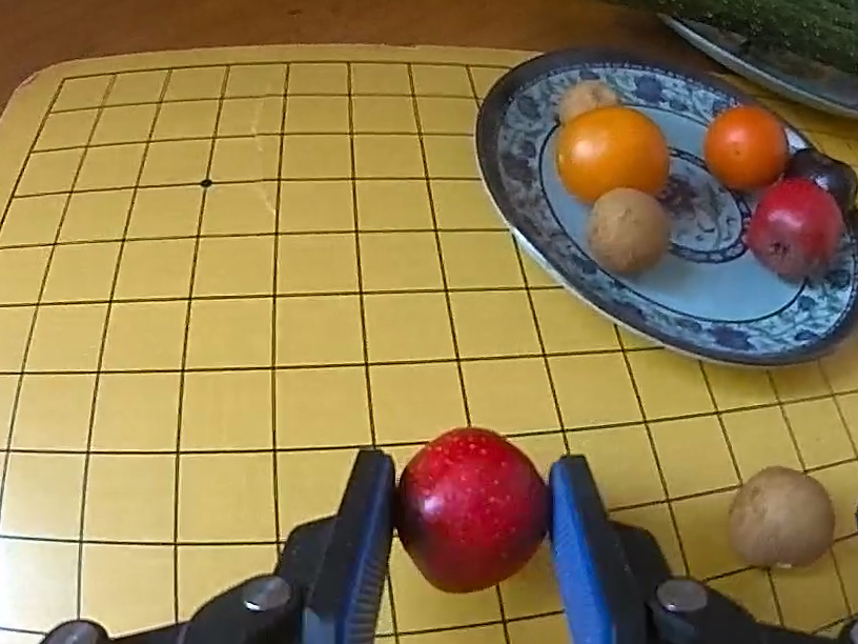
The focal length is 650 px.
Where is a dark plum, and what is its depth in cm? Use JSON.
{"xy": [826, 172], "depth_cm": 20.2}
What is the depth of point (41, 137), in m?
0.193
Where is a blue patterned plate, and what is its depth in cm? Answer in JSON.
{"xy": [714, 324], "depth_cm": 18.3}
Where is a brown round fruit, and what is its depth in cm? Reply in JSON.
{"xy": [782, 516], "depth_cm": 13.2}
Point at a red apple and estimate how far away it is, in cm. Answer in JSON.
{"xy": [472, 508], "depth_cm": 10.8}
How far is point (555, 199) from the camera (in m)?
0.203
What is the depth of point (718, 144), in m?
0.211
